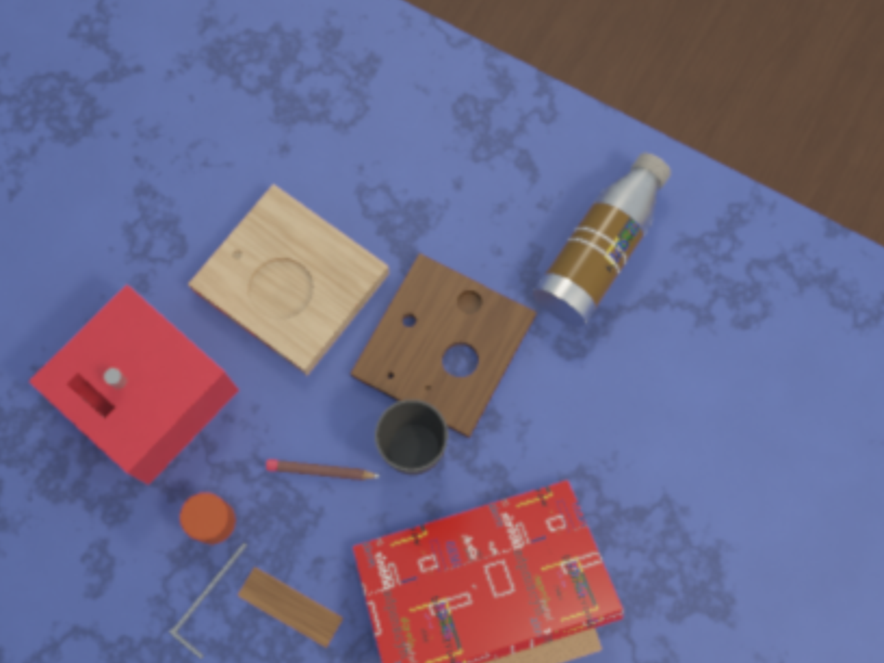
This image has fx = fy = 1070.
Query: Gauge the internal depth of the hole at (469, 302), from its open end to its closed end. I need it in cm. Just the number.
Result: 1
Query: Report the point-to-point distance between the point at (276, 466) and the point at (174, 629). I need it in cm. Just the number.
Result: 14
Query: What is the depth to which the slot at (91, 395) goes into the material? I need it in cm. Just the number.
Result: 2
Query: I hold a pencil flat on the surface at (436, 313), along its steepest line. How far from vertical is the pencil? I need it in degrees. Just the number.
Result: 90
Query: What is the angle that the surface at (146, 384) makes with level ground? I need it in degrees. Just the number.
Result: 0
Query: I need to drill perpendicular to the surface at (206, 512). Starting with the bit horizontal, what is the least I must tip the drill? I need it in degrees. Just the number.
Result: 90
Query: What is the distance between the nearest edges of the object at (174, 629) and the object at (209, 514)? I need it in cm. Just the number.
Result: 1
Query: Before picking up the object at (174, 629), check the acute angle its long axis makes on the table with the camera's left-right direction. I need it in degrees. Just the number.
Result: 52
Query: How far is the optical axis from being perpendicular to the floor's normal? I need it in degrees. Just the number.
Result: 73
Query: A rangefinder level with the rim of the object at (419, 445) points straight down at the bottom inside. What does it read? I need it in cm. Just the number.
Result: 5
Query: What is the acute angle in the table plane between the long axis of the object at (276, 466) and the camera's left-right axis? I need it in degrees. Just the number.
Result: 6
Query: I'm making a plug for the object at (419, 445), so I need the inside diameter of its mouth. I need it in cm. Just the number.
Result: 5
